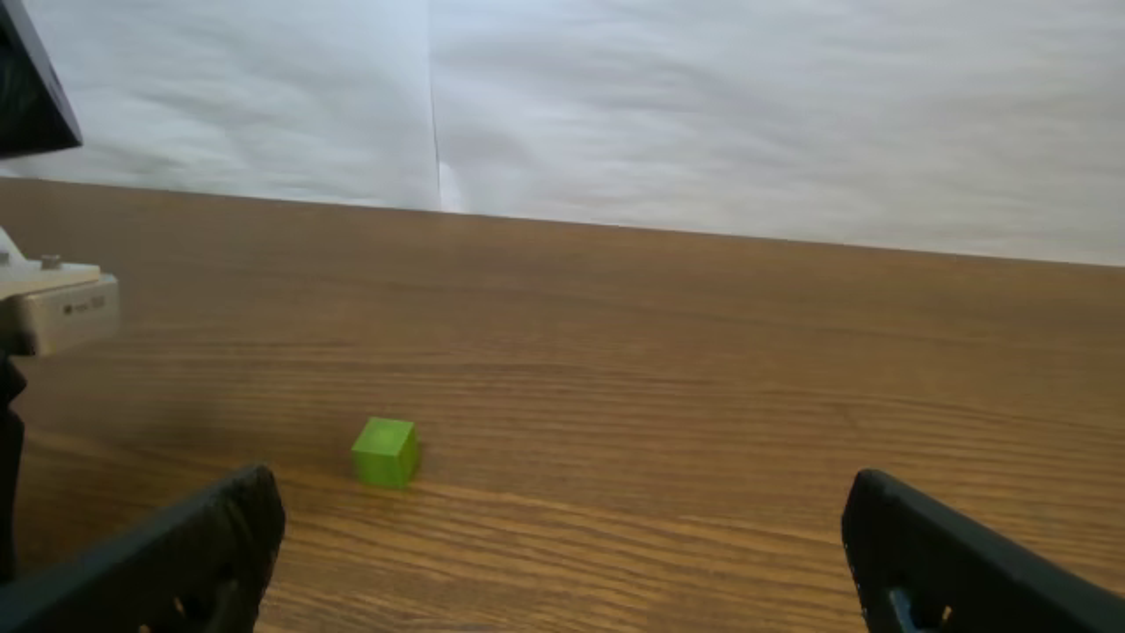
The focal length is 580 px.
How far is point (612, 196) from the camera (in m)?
0.623
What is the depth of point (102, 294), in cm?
23.0
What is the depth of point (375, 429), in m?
0.318
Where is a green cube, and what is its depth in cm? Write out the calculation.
Position in the image: (385, 451)
Opposite edges: (382, 486), (389, 418)
Size in pixels = sqrt((389 - 382)^2 + (486 - 418)^2) = 68 px
Real size: about 3.7 cm
Distance = focal length * real size / size in pixels = 580 * 3.7 / 68 = 31.6 cm
